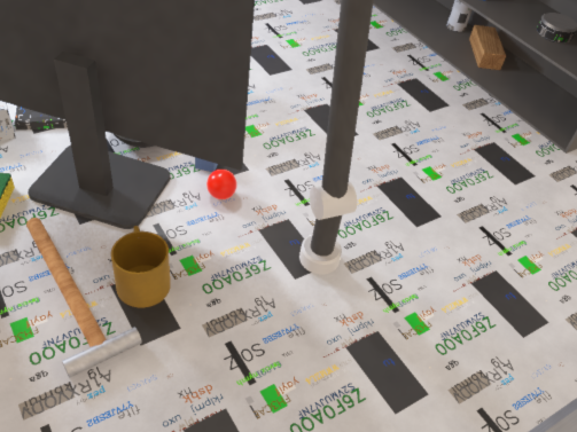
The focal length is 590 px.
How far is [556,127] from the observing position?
1410 millimetres

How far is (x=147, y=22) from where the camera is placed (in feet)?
2.76

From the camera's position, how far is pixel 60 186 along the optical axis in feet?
3.59

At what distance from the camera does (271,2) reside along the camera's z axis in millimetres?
1696

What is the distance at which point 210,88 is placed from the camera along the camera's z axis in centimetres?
88.8

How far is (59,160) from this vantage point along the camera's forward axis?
114.0cm

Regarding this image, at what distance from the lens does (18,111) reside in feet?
3.98

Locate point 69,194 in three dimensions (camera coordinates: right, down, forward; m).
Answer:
(-0.398, -0.040, 1.083)

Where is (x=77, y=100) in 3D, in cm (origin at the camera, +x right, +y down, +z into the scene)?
(-33.4, -18.4, 94.6)

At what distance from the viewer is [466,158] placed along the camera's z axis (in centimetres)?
130.0

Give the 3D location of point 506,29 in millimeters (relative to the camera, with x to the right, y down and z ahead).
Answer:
(509, -436, 1387)

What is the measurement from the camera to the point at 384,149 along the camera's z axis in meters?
1.29
